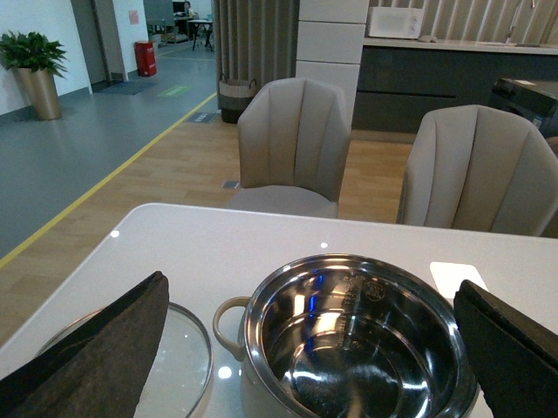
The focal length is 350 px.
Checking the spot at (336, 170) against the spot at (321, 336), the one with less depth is the spot at (321, 336).
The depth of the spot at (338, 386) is 42.4 centimeters.
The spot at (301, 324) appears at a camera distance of 45.5 centimeters.
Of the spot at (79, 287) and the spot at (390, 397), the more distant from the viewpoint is the spot at (79, 287).
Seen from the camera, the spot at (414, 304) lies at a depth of 41.7 centimeters.
